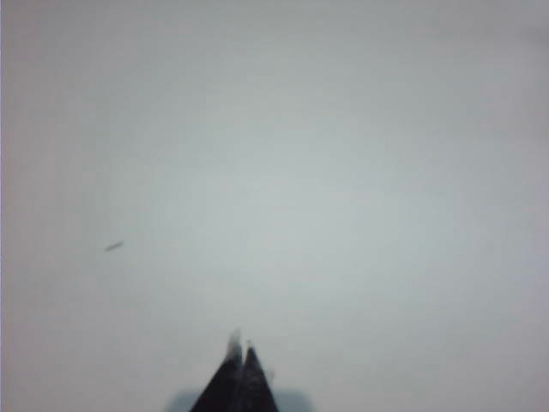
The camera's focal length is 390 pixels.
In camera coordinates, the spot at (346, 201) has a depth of 287 millimetres.
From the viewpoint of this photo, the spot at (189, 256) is 258 millimetres away.
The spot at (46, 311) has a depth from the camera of 235 millimetres.
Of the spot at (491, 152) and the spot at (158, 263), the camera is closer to the spot at (158, 263).
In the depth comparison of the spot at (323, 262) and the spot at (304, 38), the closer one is the spot at (323, 262).
